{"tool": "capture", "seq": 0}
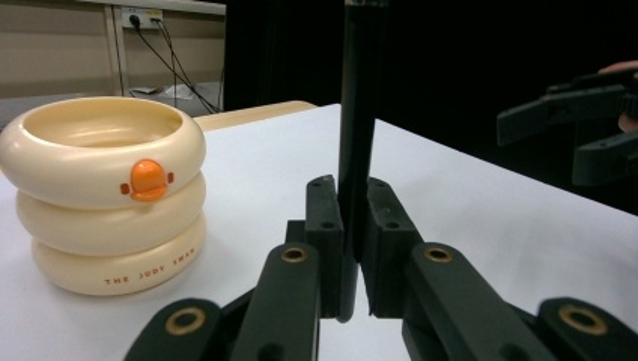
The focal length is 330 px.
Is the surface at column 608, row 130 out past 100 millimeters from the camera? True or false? True
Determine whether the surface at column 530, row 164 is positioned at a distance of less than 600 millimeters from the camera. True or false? False
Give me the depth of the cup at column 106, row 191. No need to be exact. 158 millimeters
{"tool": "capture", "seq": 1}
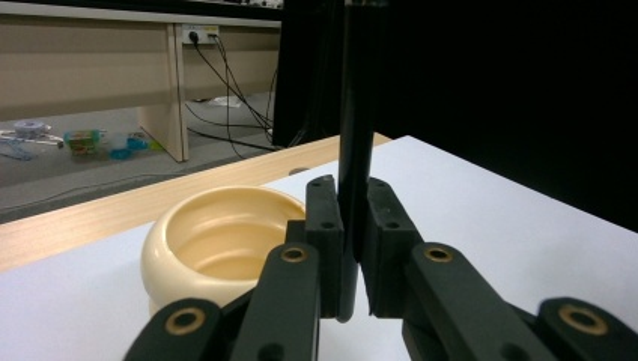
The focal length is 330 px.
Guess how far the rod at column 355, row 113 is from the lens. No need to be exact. 81 millimeters
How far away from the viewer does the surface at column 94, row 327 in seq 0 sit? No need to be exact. 181 millimeters
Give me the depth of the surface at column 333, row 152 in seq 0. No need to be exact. 443 millimeters
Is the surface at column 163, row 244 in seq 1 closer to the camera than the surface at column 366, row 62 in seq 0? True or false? False
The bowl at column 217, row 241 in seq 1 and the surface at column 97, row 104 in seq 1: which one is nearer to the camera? The bowl at column 217, row 241 in seq 1
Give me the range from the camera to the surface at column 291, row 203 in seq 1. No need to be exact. 211 millimeters
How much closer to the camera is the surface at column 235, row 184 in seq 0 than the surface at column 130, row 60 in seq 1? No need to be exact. 1004 millimeters
